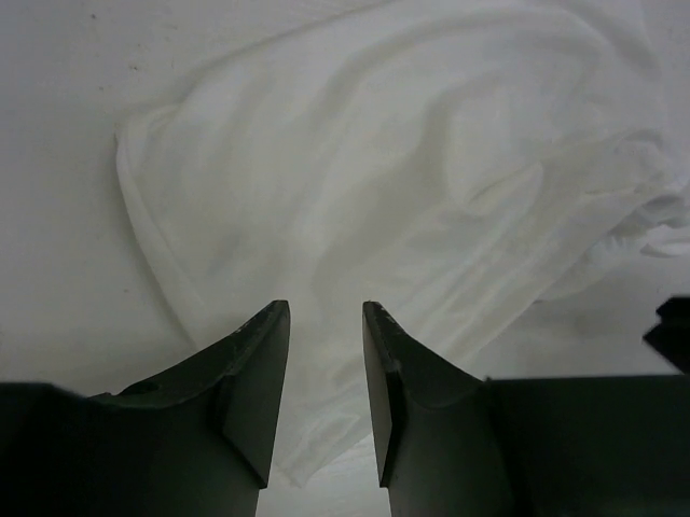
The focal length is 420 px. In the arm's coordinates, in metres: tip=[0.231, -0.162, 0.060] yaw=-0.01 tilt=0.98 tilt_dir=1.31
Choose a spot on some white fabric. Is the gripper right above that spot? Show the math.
White fabric: at (423, 158)
Going straight down, the gripper lands at: (290, 305)
Gap right in the image ≈ 0.070 m
Gap up in the image ≈ 0.076 m
Image right, in the arm's axes = (cos(yaw), sin(yaw)) = (cos(-0.01), sin(-0.01)) = (1.000, -0.010)
Image up, in the arm's axes = (-sin(yaw), cos(yaw)) = (0.010, 1.000)
Move = gap right × image right + gap up × image up = 0.070 × (1.000, -0.010) + 0.076 × (0.010, 1.000) = (0.071, 0.075) m
New position = tip + move = (0.231, -0.162) + (0.071, 0.075) = (0.302, -0.087) m
Distance to move = √(0.071² + 0.075²) = 0.103 m
Lined up (within 0.02 m)? 0.103 ≥ 0.02, so no
